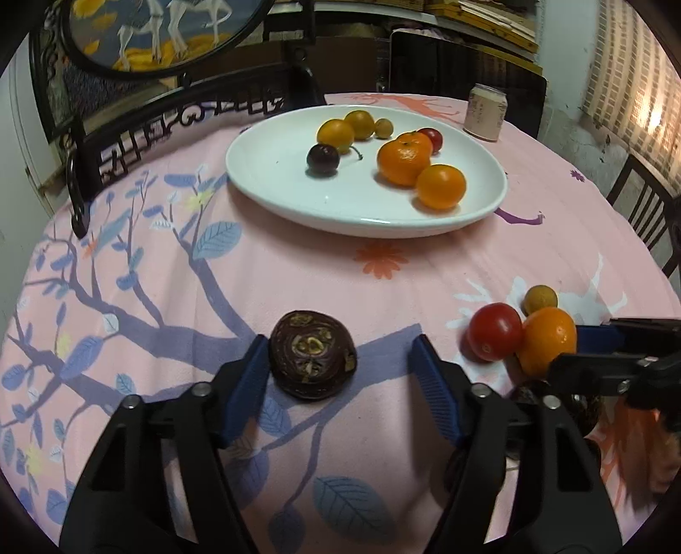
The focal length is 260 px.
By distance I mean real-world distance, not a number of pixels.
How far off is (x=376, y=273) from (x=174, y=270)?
0.435 feet

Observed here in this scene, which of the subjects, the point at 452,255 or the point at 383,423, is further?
the point at 452,255

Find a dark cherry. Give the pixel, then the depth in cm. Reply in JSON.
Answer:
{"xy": [322, 158], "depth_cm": 20.2}

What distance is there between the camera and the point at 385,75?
0.865m

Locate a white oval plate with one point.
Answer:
(298, 200)

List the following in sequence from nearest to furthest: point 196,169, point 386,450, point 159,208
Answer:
point 386,450 < point 159,208 < point 196,169

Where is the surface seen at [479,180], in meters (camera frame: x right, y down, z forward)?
(0.131, -0.085, 0.212)

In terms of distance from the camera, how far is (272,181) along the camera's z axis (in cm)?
21.2

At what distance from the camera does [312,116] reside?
281 mm

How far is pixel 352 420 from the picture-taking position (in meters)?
0.103

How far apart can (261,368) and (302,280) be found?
0.064 meters

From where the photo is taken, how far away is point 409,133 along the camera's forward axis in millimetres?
225

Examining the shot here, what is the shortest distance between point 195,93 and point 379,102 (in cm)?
32.6

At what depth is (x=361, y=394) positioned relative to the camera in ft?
0.363

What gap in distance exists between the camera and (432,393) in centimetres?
8.8

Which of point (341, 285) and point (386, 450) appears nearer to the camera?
point (386, 450)

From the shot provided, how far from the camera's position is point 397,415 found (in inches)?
4.11

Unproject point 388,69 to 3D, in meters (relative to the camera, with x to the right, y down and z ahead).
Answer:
(0.200, -0.842, 0.847)

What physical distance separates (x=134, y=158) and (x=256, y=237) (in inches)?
10.39
